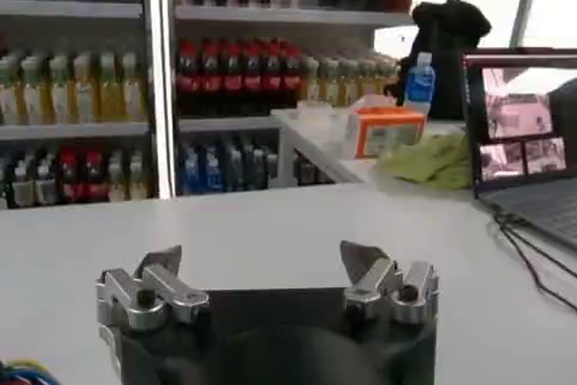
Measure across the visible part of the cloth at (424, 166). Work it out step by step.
Real size: about 8.4 cm
Opposite edges: (421, 139), (426, 184)
Size in the image = sqrt((426 - 421)^2 + (184 - 139)^2) = 45 px
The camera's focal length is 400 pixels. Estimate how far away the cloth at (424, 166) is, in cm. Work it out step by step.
Depth = focal length * real size / size in the image = 400 * 8.4 / 45 = 74.7 cm
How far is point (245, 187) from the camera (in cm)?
147.4
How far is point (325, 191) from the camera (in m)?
0.67
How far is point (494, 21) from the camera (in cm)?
225.3
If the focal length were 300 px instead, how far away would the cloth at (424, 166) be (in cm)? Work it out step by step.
Depth = focal length * real size / size in the image = 300 * 8.4 / 45 = 56.0 cm
